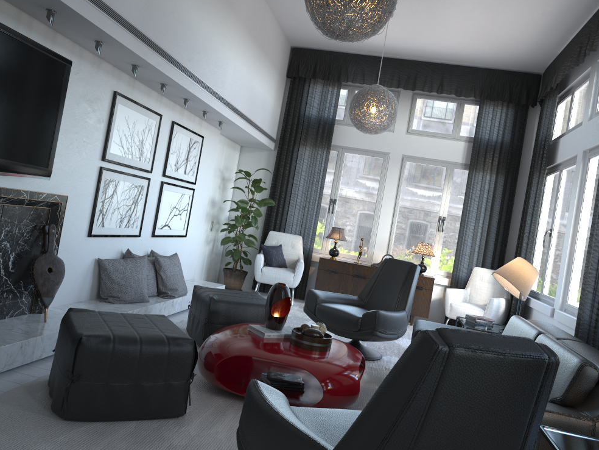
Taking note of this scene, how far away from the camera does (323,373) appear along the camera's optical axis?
284 cm

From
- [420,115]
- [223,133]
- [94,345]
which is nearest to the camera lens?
[94,345]

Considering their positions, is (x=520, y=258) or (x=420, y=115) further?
(x=420, y=115)

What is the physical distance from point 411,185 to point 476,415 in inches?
231

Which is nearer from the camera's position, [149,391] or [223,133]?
[149,391]

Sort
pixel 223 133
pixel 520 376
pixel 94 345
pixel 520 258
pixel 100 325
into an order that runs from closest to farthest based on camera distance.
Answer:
1. pixel 520 376
2. pixel 94 345
3. pixel 100 325
4. pixel 520 258
5. pixel 223 133

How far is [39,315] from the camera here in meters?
3.41

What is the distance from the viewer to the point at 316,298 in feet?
15.0

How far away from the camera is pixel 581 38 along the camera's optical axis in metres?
5.06

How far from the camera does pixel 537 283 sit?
601 centimetres

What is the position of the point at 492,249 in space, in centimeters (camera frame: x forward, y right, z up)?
(666, 238, -29)

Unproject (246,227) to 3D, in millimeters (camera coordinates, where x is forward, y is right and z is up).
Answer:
(7006, -683, -26)

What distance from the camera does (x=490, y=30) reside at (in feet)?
18.3

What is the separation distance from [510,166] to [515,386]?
5.86 meters

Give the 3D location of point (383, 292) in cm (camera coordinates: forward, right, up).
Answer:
(477, 74, -59)

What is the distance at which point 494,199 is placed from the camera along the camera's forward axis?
665 cm

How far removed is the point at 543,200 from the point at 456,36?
2.14 m

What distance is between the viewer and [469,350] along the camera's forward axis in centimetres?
124

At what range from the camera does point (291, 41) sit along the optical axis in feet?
23.0

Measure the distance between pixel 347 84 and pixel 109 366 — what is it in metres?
5.59

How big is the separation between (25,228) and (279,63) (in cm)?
432

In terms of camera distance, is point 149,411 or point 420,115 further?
point 420,115

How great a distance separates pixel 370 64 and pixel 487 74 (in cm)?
147
